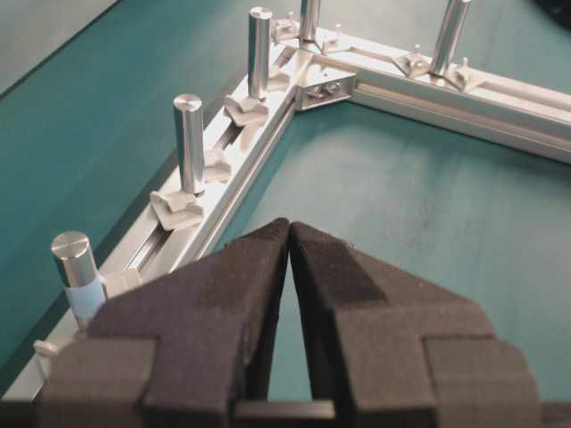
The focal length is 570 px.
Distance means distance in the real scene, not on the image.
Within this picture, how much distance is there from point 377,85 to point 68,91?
203mm

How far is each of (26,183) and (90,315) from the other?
13.9cm

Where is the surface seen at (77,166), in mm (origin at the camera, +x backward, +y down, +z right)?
(-323, -25, -113)

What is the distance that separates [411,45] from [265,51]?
17.3cm

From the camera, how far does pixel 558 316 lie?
272 mm

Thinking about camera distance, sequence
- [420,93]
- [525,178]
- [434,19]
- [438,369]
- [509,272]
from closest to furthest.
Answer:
[438,369]
[509,272]
[525,178]
[420,93]
[434,19]

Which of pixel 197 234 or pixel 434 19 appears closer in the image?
pixel 197 234

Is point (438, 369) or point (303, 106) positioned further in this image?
point (303, 106)

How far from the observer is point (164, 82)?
38.4 cm

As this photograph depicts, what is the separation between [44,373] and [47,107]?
0.678 ft

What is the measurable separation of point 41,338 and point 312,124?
20.3cm

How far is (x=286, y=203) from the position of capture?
1.024 feet

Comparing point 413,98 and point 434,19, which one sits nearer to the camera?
point 413,98

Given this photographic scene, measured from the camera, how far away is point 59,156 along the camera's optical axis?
0.328 meters

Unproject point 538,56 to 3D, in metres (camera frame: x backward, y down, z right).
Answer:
(-0.436, -0.119, 0.203)

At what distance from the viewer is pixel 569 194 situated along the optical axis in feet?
1.087

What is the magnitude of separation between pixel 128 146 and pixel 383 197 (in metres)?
0.152

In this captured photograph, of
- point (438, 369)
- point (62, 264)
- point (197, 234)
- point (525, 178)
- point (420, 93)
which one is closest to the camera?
point (438, 369)

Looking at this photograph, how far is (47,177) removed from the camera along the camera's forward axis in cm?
31.6

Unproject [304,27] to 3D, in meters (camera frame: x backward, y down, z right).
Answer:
(-0.382, -0.124, 0.019)

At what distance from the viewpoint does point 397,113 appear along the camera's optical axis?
0.372 m

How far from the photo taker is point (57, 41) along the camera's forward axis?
1.323 ft

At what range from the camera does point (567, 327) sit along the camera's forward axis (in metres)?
0.268
